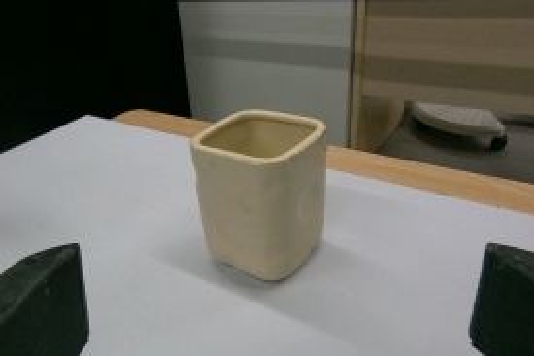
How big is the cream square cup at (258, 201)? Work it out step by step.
Real size ≈ 13.3 cm
Edges: (258, 109), (258, 277)
Apparent size = 277 - 109 = 168 px
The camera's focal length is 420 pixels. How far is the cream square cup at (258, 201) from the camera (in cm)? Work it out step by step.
Distance from the camera = focal length * real size / apparent size = 420 * 13.3 / 168 = 33.2 cm
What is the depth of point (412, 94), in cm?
140.3
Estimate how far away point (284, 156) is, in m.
0.267
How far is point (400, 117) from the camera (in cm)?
204.4
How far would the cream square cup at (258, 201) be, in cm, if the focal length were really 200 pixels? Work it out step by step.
Distance from the camera = focal length * real size / apparent size = 200 * 13.3 / 168 = 15.8 cm
